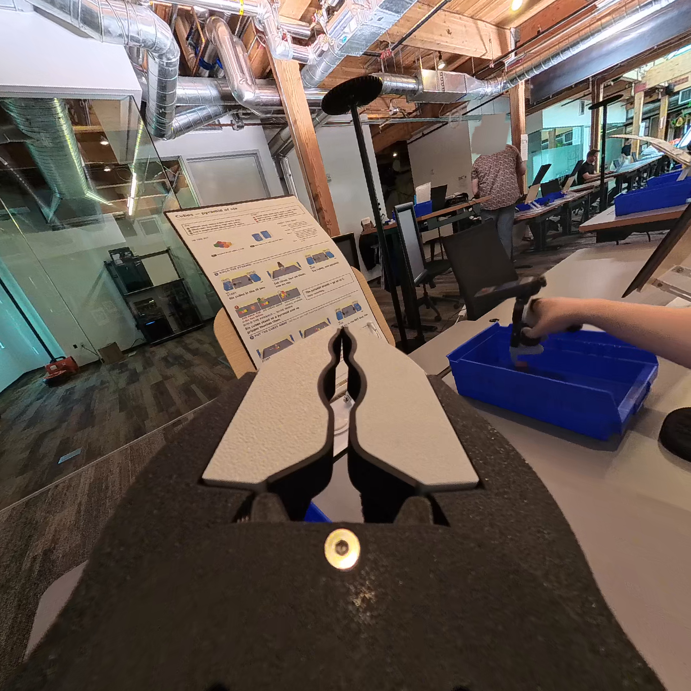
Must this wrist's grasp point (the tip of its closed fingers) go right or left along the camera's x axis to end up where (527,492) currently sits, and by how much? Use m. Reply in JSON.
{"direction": "right", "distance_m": 0.040}

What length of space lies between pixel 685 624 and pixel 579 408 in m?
0.260

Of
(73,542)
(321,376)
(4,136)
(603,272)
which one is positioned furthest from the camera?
(4,136)

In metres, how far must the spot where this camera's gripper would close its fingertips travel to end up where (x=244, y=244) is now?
0.490

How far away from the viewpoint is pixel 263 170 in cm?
395.2

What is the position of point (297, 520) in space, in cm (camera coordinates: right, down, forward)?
(-6.1, 22.4, 37.0)

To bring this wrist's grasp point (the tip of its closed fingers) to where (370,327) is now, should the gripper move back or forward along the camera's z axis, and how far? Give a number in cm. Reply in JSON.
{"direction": "forward", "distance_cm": 48.6}

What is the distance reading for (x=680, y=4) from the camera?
148.29 inches

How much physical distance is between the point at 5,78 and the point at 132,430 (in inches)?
98.97

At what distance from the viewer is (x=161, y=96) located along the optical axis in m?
2.386

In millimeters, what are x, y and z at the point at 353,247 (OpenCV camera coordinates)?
(32, -408, 1207)

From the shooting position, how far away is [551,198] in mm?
4554

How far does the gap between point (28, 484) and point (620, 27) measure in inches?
327.88

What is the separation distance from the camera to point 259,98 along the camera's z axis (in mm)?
2763

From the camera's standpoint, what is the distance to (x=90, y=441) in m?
2.662

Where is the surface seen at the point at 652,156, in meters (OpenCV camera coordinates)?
(5.290, -3.257, 4.993)

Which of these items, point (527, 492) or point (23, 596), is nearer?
point (527, 492)

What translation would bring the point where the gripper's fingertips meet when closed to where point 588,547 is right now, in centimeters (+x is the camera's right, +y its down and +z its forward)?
(28.5, 24.4, 19.5)

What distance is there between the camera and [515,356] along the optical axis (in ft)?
2.051

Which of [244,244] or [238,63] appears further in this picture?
[238,63]

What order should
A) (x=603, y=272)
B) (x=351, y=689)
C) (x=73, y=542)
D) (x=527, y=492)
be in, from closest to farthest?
(x=351, y=689)
(x=527, y=492)
(x=603, y=272)
(x=73, y=542)

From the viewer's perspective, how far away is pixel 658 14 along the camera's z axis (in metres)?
3.905

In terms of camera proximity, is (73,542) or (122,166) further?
(122,166)

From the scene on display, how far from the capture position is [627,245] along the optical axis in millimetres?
1523

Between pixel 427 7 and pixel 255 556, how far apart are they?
17.121ft

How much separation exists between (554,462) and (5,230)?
776.7cm

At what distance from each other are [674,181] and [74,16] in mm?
3483
